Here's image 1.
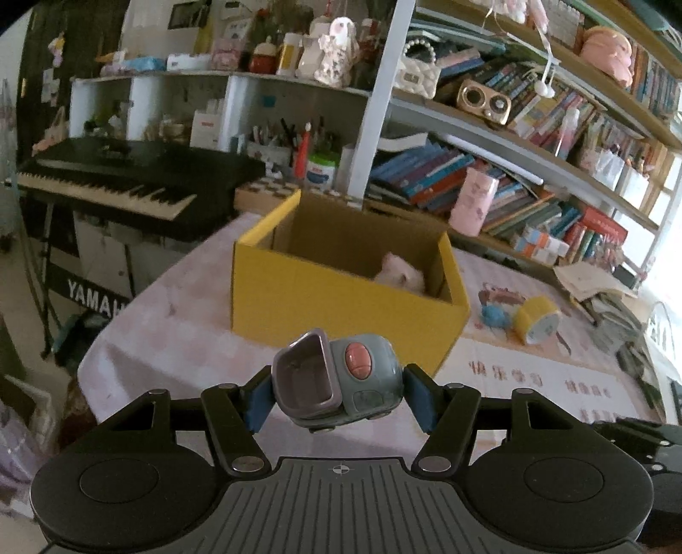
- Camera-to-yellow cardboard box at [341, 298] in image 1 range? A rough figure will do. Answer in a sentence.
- The yellow cardboard box at [341, 298] in image 1 sits about 12 in away.
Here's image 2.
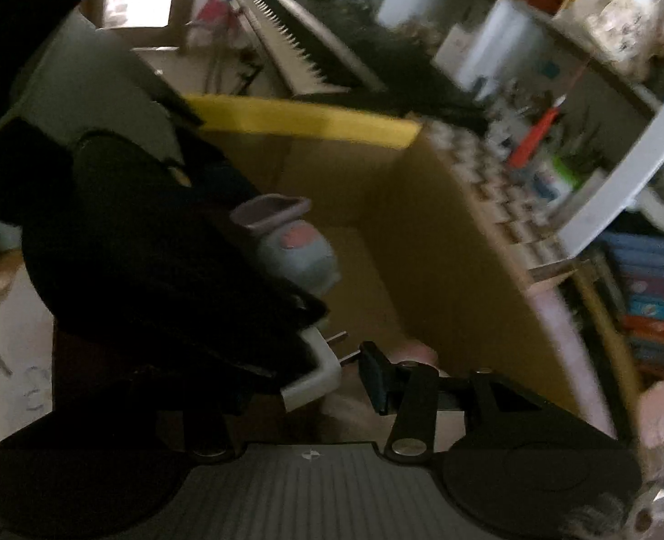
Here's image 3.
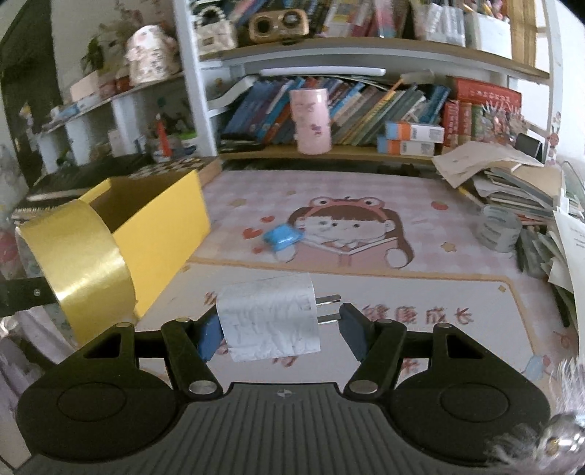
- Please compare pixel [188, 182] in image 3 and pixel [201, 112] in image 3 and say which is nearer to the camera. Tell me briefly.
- Pixel [188, 182] in image 3 sits closer.
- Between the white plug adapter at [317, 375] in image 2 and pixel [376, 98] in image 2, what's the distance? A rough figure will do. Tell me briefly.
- The distance is about 18 in.
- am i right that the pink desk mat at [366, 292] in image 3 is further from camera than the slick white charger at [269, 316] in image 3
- yep
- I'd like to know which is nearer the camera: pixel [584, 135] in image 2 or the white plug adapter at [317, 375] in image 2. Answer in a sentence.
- The closer one is the white plug adapter at [317, 375] in image 2.
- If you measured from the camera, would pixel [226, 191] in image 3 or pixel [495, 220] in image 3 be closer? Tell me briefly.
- Closer: pixel [495, 220] in image 3
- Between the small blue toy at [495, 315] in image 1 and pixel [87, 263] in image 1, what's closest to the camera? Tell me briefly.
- Should be the small blue toy at [495, 315] in image 1.
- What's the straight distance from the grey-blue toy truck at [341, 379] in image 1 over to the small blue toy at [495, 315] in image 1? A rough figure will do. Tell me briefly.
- Looks like 18 in.
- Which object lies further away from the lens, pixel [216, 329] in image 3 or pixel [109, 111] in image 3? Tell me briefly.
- pixel [109, 111] in image 3
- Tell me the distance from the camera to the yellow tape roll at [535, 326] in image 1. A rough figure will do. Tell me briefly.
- Around 18 in.
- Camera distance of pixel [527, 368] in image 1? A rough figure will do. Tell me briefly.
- It's about 17 in away.
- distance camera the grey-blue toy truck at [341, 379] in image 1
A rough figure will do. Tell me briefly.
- Looks like 5 in.
